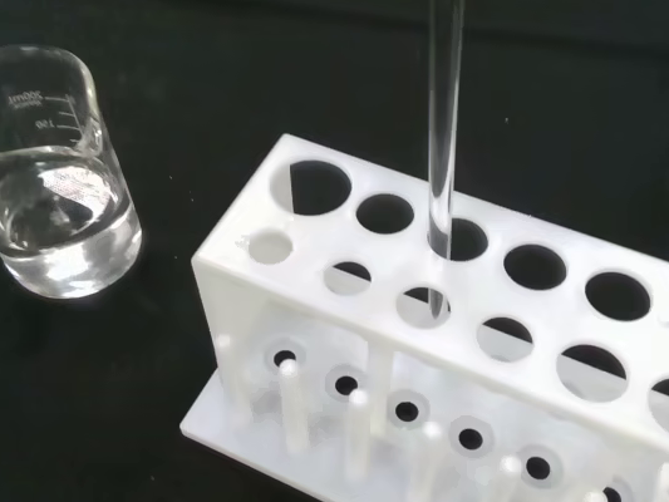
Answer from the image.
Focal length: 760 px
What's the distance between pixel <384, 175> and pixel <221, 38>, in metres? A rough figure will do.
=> 0.23 metres.
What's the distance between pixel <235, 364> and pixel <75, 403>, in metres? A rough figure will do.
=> 0.09 metres.
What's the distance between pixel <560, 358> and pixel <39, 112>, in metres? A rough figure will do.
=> 0.26 metres.
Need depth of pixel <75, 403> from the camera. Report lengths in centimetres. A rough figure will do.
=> 33 centimetres.
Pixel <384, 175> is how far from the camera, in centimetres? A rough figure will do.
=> 29 centimetres.
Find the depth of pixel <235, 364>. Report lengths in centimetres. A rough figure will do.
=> 28 centimetres.
